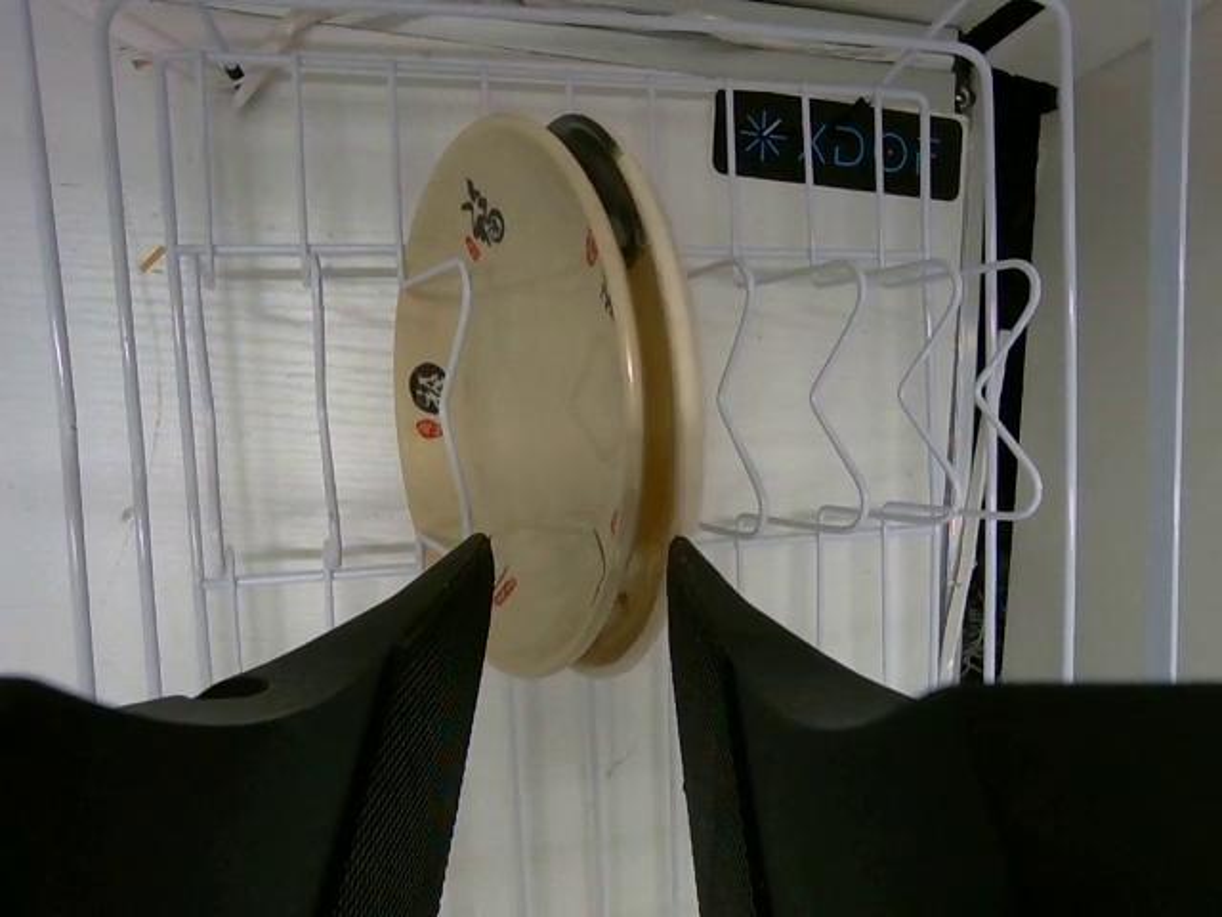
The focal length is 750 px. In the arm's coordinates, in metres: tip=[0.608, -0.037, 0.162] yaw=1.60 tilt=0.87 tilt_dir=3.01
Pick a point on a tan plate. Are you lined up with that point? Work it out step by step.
Tan plate: at (545, 430)
Spot straight below the gripper: (556, 529)
Gap right in the picture ≈ -0.002 m
Gap up in the picture ≈ 0.025 m
Picture right, in the arm's axes = (cos(yaw), sin(yaw)) = (cos(1.60), sin(1.60)) = (-0.029, 1.000)
Picture up, in the arm's axes = (-sin(yaw), cos(yaw)) = (-1.000, -0.029)
Move = gap right · picture right + gap up · picture up = -0.002 · (-0.029, 1.000) + 0.025 · (-1.000, -0.029) = (-0.025, -0.003) m
Target = tip + move = (0.608, -0.037) + (-0.025, -0.003) = (0.583, -0.040) m
Distance to move = √((-0.025)² + (-0.003)²) = 0.025 m
Lined up (within 0.02 m)? 0.025 ≥ 0.02, so no
